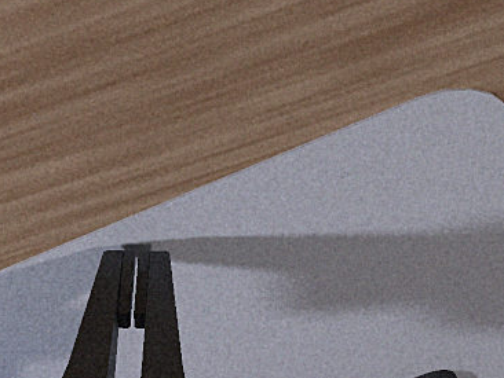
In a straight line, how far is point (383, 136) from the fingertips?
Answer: Roughly 5.2 cm.
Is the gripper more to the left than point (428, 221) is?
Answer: Yes.
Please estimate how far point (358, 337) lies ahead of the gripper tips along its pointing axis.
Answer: Roughly 1.7 cm.
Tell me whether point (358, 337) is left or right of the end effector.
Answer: Right.
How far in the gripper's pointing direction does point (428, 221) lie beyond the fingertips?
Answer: Roughly 1.4 cm.
